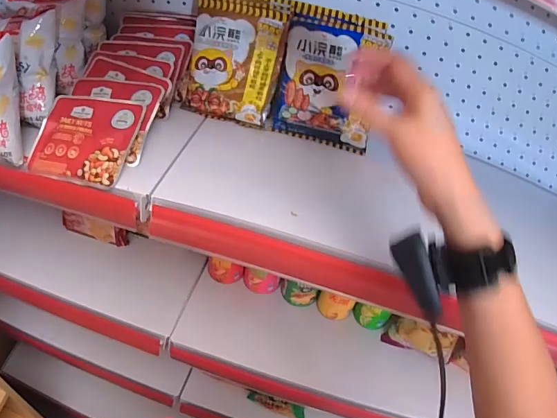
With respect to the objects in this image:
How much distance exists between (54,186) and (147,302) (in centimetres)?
33.6

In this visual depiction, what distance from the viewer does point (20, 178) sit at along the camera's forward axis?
1.458ft

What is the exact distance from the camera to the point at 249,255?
0.423 m

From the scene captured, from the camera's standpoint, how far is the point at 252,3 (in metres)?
0.527

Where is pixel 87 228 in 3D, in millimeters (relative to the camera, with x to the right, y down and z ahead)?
(-369, 33, 768)

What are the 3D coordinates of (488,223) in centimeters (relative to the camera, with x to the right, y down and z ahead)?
(15.0, 0.6, 27.5)

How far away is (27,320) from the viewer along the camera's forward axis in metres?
0.905

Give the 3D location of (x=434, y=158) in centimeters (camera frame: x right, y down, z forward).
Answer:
(11.0, -3.8, 28.4)

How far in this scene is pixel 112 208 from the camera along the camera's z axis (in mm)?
441

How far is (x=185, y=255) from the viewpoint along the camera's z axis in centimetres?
78.2

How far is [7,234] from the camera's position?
0.746m

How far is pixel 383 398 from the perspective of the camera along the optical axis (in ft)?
2.202

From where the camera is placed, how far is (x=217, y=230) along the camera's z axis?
42.8cm

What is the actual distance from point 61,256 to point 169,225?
44.5 cm
